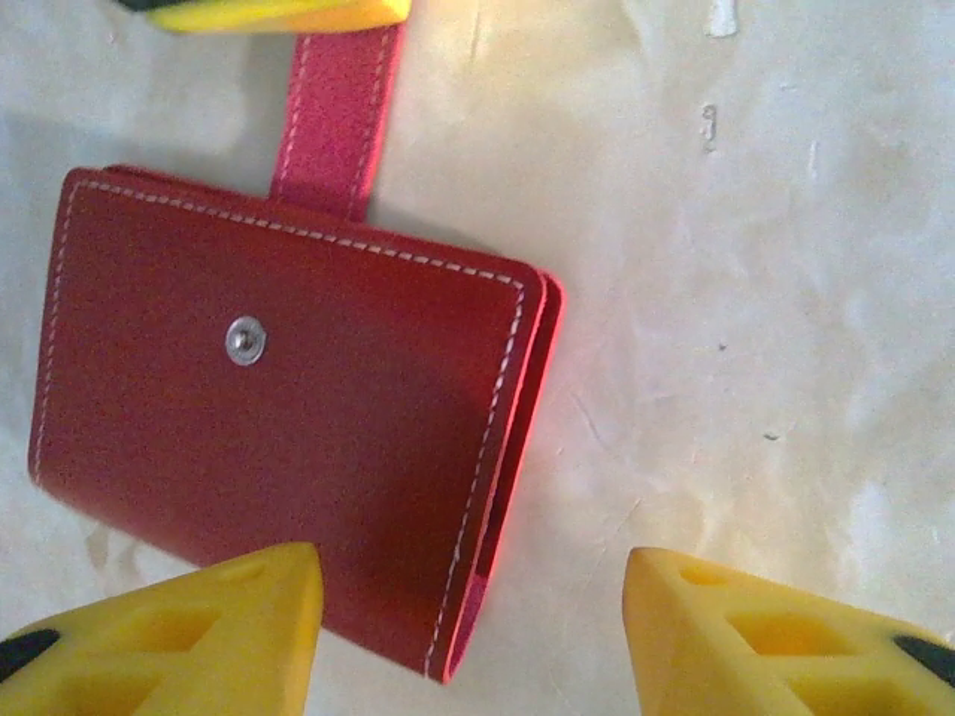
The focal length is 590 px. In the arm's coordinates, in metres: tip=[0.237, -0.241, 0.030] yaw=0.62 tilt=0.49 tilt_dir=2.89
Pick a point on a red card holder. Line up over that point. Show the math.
Red card holder: at (369, 436)
Where the gripper would land: (483, 563)
Offset right in the image ≈ -0.021 m
Offset up in the image ≈ 0.020 m
Image right, in the arm's axes = (cos(yaw), sin(yaw)) = (cos(0.62), sin(0.62)) = (0.814, 0.581)
Image up, in the arm's axes = (-sin(yaw), cos(yaw)) = (-0.581, 0.814)
Move = offset right × image right + offset up × image up = -0.021 × (0.814, 0.581) + 0.020 × (-0.581, 0.814) = (-0.029, 0.004) m
New position = tip + move = (0.237, -0.241) + (-0.029, 0.004) = (0.208, -0.237) m
Distance to move = √((-0.029)² + 0.004²) = 0.029 m
Already lined up (within 0.02 m)? 0.029 ≥ 0.02, so no
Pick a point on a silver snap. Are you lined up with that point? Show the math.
Silver snap: at (246, 334)
Where the gripper would land: (483, 563)
Offset right in the image ≈ -0.047 m
Offset up in the image ≈ 0.038 m
Image right, in the arm's axes = (cos(yaw), sin(yaw)) = (cos(0.62), sin(0.62)) = (0.814, 0.581)
Image up, in the arm's axes = (-sin(yaw), cos(yaw)) = (-0.581, 0.814)
Move = offset right × image right + offset up × image up = -0.047 × (0.814, 0.581) + 0.038 × (-0.581, 0.814) = (-0.060, 0.004) m
New position = tip + move = (0.237, -0.241) + (-0.060, 0.004) = (0.177, -0.237) m
Distance to move = √((-0.060)² + 0.004²) = 0.060 m
Lined up (within 0.02 m)? 0.060 ≥ 0.02, so no
